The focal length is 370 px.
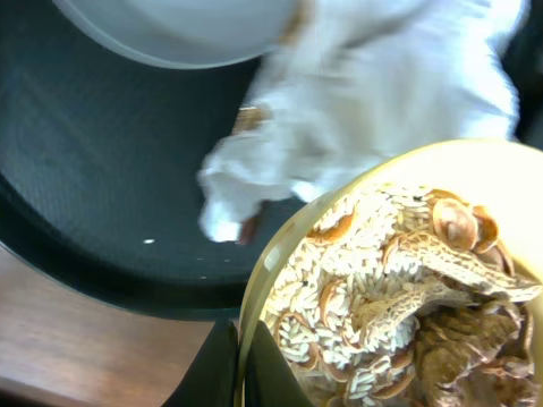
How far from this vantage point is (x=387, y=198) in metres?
0.111

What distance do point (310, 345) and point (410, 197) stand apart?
5.3cm

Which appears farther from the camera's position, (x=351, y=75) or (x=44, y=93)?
(x=44, y=93)

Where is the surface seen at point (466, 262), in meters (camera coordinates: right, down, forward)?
(0.059, 0.018, 0.117)

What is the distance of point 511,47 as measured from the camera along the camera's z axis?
18.5cm

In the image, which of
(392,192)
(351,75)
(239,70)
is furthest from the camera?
(239,70)

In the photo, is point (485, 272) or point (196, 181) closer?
point (485, 272)

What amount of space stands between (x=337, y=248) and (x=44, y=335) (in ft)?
0.892

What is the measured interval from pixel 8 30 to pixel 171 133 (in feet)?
0.383

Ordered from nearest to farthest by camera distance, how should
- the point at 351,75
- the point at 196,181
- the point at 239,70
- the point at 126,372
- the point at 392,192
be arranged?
the point at 392,192 < the point at 351,75 < the point at 239,70 < the point at 196,181 < the point at 126,372

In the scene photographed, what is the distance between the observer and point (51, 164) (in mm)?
228

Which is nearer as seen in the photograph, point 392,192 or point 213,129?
point 392,192

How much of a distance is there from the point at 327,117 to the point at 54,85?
0.555 ft

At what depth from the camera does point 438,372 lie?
0.370ft

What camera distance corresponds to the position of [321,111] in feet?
0.521

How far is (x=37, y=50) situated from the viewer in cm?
20.9

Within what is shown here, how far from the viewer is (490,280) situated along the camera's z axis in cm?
11.8

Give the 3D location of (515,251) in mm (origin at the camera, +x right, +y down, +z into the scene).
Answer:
(74, 14, 118)

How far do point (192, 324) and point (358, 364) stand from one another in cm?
17.5

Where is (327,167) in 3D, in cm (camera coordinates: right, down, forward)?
(2.5, -1.7, 17.2)

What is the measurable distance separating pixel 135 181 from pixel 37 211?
0.252 ft

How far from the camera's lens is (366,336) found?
0.112 m

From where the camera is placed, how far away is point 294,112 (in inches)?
6.41
